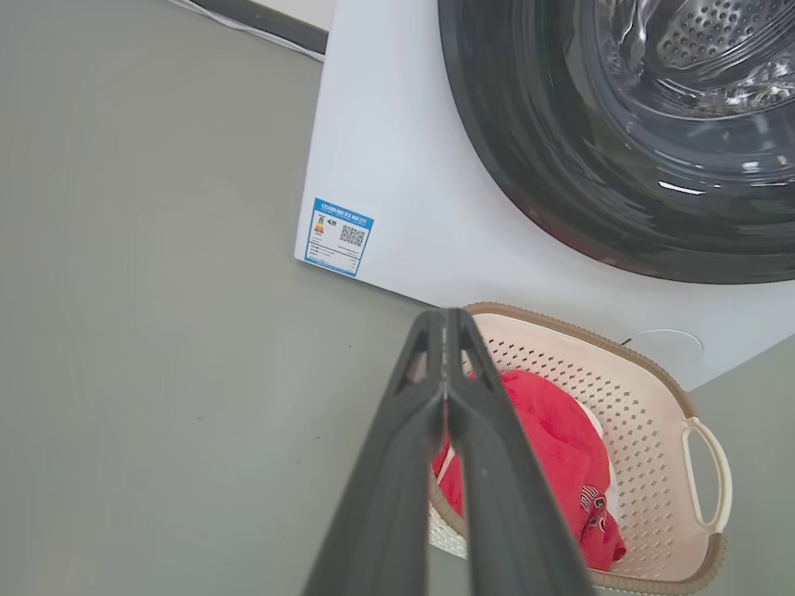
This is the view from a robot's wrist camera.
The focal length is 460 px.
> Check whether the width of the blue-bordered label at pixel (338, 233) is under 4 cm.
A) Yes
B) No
B) No
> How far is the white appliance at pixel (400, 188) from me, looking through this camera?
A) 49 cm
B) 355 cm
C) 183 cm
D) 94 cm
A) 49 cm
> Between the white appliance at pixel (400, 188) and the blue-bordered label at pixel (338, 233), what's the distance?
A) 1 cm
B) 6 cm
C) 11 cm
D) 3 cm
C) 11 cm
